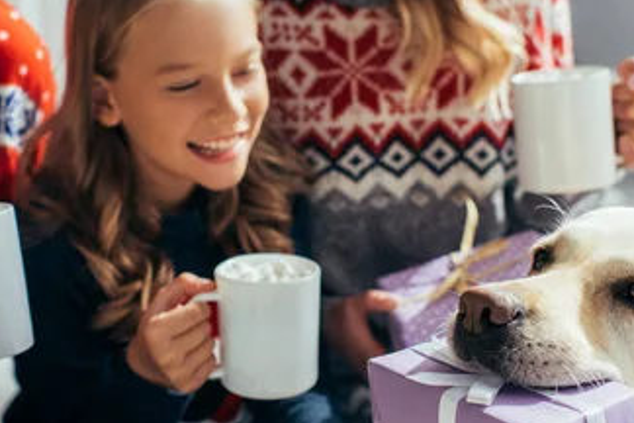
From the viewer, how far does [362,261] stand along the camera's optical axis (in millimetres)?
1620

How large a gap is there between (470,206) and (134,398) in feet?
1.64

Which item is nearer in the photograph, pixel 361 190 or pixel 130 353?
pixel 130 353

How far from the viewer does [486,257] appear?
4.66ft

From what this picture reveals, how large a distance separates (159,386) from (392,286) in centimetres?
33

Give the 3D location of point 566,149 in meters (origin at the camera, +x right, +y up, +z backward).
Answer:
(0.31, 0.08, -1.39)

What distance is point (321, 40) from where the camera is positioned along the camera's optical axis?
1.60 meters

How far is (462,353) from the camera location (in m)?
0.91

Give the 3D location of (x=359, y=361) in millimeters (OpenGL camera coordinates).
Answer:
(57, -205, -1515)

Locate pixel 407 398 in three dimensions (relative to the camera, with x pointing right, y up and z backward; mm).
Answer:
(74, -152, -900)

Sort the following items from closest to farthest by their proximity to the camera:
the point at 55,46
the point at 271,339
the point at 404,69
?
the point at 271,339 < the point at 404,69 < the point at 55,46

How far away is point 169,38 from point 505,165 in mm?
555

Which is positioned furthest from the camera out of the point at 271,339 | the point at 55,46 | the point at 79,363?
the point at 55,46

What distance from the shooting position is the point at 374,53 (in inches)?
63.4

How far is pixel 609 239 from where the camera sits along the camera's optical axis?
1018 mm

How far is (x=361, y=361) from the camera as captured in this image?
4.95ft

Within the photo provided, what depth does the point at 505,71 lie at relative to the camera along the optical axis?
159cm

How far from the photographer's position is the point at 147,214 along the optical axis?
4.80 ft

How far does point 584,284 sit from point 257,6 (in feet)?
2.28

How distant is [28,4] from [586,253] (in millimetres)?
1690

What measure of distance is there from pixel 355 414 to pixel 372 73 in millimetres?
489

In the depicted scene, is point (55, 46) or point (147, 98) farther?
point (55, 46)
